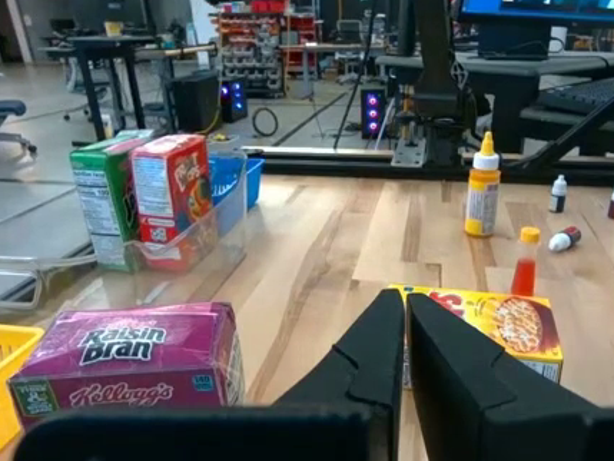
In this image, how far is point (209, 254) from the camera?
47.9 centimetres

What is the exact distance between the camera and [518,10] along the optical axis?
870 mm

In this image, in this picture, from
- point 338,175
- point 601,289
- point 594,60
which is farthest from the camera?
point 594,60

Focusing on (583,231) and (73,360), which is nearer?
(73,360)

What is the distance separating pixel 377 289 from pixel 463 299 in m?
0.154

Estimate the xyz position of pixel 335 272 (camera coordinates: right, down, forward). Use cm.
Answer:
(3.2, 4.5, 50.0)

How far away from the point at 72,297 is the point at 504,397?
1.429 ft

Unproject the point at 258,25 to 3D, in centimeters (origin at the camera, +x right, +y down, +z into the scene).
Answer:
(-39.0, -169.6, 388.7)

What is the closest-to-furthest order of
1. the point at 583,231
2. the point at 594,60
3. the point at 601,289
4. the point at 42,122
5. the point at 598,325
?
the point at 598,325, the point at 601,289, the point at 583,231, the point at 594,60, the point at 42,122

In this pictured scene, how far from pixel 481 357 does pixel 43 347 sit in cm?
18.5

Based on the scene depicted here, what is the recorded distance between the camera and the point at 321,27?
3.886 metres

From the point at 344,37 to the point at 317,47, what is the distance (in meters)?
0.254

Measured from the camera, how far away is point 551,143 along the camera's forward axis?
0.688m

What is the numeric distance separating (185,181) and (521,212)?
422 millimetres

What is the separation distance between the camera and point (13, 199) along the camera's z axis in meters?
2.565

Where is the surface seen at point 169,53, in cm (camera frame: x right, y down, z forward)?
(-95.7, -124.9, 339.6)

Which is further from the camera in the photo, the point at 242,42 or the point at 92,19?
the point at 242,42

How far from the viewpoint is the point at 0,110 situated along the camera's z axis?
3.692 m

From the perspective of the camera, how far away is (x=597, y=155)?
2.585 feet

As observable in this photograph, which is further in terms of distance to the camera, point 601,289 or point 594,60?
point 594,60

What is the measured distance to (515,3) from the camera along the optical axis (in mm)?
867

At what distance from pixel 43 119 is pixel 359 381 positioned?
14.307 ft

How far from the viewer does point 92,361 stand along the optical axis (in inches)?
7.39
